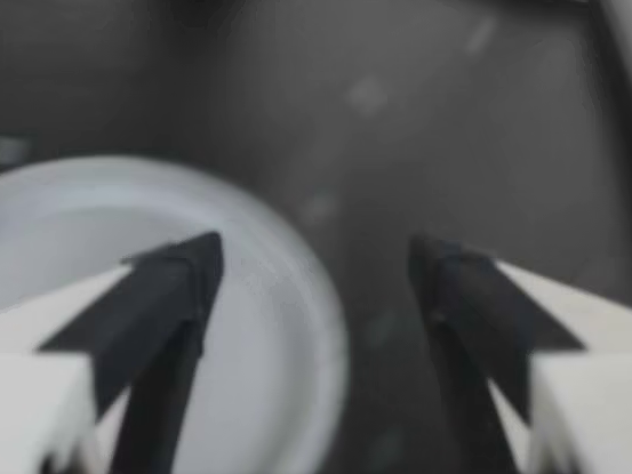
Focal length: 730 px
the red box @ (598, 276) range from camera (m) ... can't see any red box
camera-to-spot at (230, 456) distance (m) ... 0.387
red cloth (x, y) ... red cloth not found
plate visible ... yes
